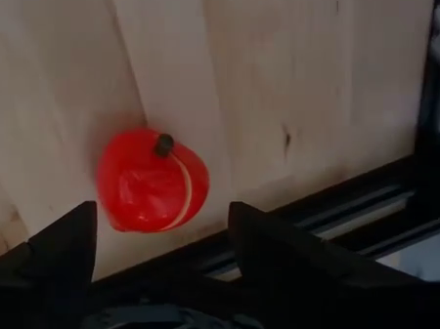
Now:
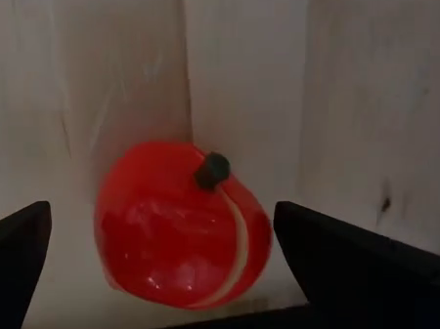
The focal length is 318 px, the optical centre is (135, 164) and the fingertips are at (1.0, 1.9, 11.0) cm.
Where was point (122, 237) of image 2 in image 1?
[118, 196]
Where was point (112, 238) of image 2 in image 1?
[112, 199]
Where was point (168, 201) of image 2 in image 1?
[141, 169]
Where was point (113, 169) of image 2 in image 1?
[101, 152]
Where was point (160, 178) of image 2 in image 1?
[133, 152]
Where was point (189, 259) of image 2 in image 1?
[161, 200]
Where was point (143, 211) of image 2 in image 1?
[127, 178]
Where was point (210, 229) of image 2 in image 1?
[168, 180]
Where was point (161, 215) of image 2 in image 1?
[138, 178]
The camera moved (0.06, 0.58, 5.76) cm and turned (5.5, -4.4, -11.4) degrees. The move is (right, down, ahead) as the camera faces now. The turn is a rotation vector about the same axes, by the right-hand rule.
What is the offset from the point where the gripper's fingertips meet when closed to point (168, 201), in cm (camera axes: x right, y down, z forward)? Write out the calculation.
Same point in image 1: (141, 169)
Lens distortion: small
With the camera's turn undone = (141, 169) rotated by (-5.5, 4.4, 11.4) degrees = (161, 203)
Shift in x = 161 - 168 = -7 px, too small to triangulate
Depth by eye ≈ 9.4 cm
Right of the camera = (x - centre x) × depth / focal length = (168 - 135) × 9.4 / 318 = 1.0 cm
Down from the camera = (y - centre y) × depth / focal length = (201 - 164) × 9.4 / 318 = 1.1 cm
Offset = (right, down, depth) - fingertips = (1.0, 1.1, 9.4) - (1.0, 1.9, 11.0) = (0.0, -0.8, -1.6) cm
Between the fingers? maybe
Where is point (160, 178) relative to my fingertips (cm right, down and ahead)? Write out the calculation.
Same point in image 1: (133, 152)
Lens distortion: small
With the camera's turn undone = (133, 152) rotated by (-5.5, 4.4, 11.4) degrees = (157, 185)
Shift in y = 185 - 178 = 7 px, too small to triangulate
Depth by eye ≈ 9.9 cm
Right of the camera = (x - centre x) × depth / focal length = (160 - 135) × 9.9 / 318 = 0.8 cm
Down from the camera = (y - centre y) × depth / focal length = (178 - 164) × 9.9 / 318 = 0.4 cm
Offset = (right, down, depth) - fingertips = (0.8, 0.4, 9.9) - (1.0, 1.9, 11.0) = (-0.2, -1.5, -1.1) cm
Between the fingers? maybe
